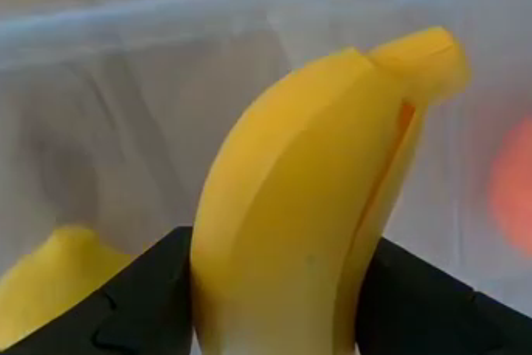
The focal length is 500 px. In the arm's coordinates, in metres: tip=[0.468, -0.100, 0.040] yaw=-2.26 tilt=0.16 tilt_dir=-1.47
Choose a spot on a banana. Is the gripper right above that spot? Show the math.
Banana: pixel (307, 224)
Where the gripper would land: (280, 253)
Offset right in the picture ≈ -0.001 m
Offset up in the picture ≈ 0.017 m
Picture right, in the arm's axes = (cos(yaw), sin(yaw)) = (cos(-2.26), sin(-2.26)) = (-0.636, -0.772)
Picture up, in the arm's axes = (-sin(yaw), cos(yaw)) = (0.772, -0.636)
Move = offset right × picture right + offset up × picture up = -0.001 × (-0.636, -0.772) + 0.017 × (0.772, -0.636) = (0.014, -0.010) m
Target = tip + move = (0.468, -0.100) + (0.014, -0.010) = (0.482, -0.110) m
Distance to move = √(0.014² + (-0.010)²) = 0.017 m
Lined up (within 0.02 m)? 0.017 < 0.02, so yes
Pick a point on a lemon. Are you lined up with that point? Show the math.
Lemon: pixel (51, 289)
Where the gripper would land: (280, 253)
Offset right in the picture ≈ -0.052 m
Offset up in the picture ≈ -0.011 m
Picture right, in the arm's axes = (cos(yaw), sin(yaw)) = (cos(-2.26), sin(-2.26)) = (-0.636, -0.772)
Picture up, in the arm's axes = (-sin(yaw), cos(yaw)) = (0.772, -0.636)
Move = offset right × picture right + offset up × picture up = -0.052 × (-0.636, -0.772) + (-0.011) × (0.772, -0.636) = (0.025, 0.047) m
Target = tip + move = (0.468, -0.100) + (0.025, 0.047) = (0.493, -0.053) m
Distance to move = √(0.025² + 0.047²) = 0.053 m
Lined up (within 0.02 m)? 0.053 ≥ 0.02, so no
